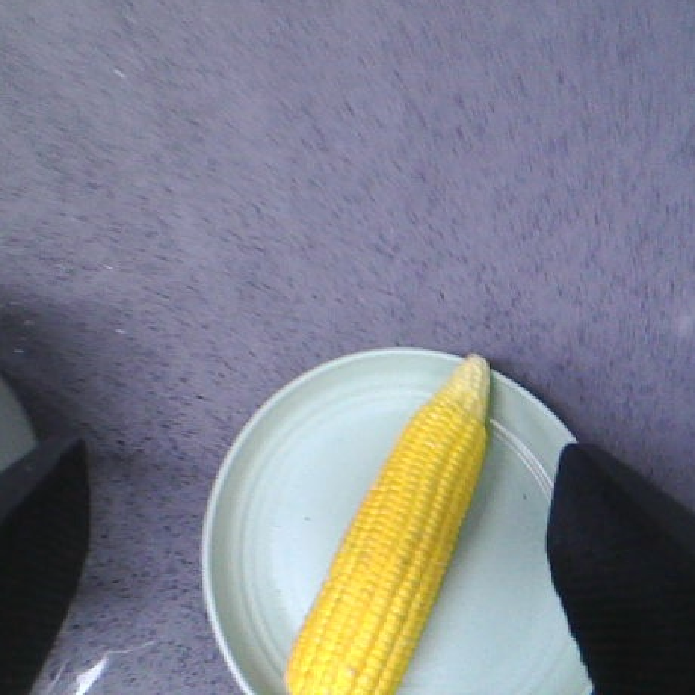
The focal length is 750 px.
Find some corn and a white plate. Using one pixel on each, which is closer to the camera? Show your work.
Corn: pixel (361, 630), depth ≈ 32.7 cm
White plate: pixel (301, 467), depth ≈ 39.8 cm
Comparison: 32.7 < 39.8
Closer to the camera: corn
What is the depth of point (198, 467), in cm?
41.4
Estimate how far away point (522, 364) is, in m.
0.420
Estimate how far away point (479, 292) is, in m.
0.441
